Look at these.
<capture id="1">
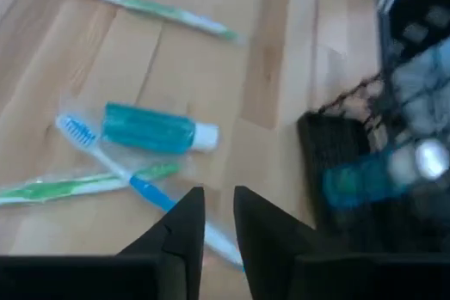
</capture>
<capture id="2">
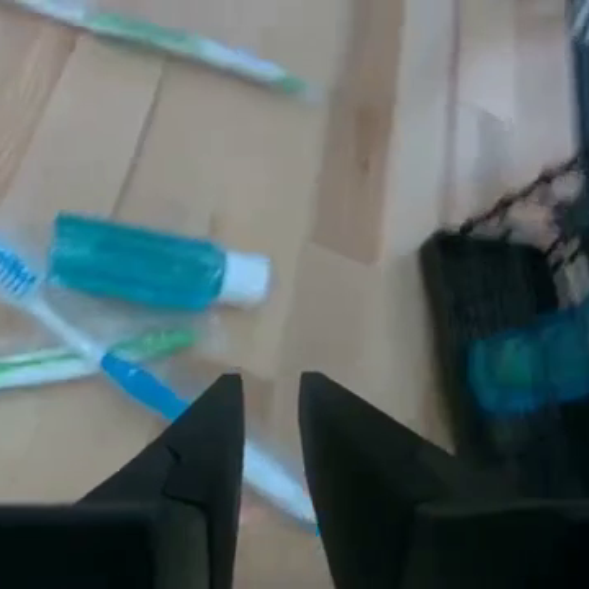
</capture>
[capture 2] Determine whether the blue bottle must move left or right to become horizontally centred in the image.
Right
